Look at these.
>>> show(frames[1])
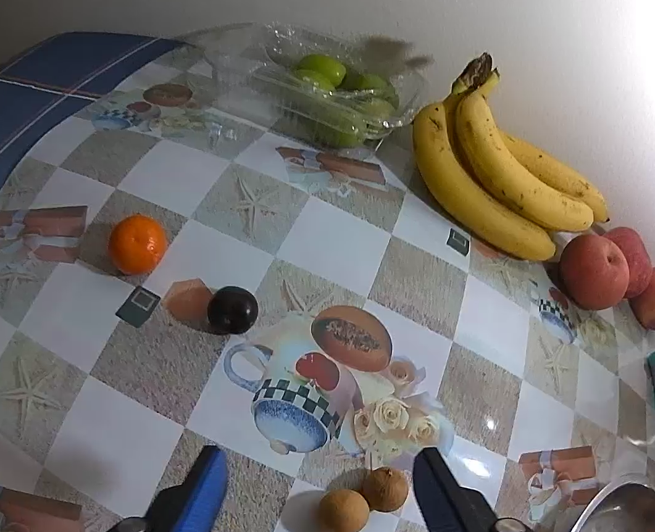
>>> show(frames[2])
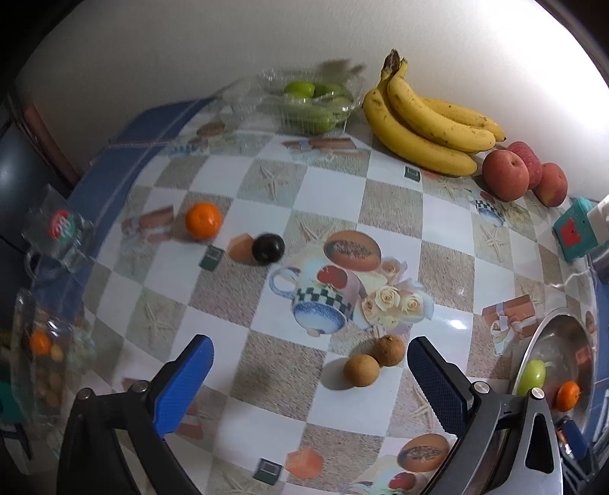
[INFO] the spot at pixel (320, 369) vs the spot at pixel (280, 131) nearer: The spot at pixel (320, 369).
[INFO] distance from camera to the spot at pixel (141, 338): 7.1 in.
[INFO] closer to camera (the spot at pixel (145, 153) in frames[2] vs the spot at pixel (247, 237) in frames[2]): The spot at pixel (247, 237) in frames[2].
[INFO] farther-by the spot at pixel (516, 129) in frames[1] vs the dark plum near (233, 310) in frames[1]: 6.4 in.
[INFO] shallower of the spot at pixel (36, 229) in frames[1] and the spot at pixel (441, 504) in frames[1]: The spot at pixel (441, 504) in frames[1].
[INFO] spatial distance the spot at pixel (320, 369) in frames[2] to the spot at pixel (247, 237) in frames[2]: 5.4 in.
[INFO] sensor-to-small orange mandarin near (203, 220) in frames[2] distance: 7.8 in.
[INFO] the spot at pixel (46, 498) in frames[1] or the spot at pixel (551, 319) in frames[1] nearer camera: The spot at pixel (46, 498) in frames[1].
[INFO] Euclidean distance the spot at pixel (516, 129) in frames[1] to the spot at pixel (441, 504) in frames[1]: 15.7 in.
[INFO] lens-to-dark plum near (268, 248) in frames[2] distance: 7.5 in.
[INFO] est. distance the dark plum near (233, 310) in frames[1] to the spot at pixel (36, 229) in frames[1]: 6.7 in.
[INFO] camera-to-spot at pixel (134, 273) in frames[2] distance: 8.2 in.
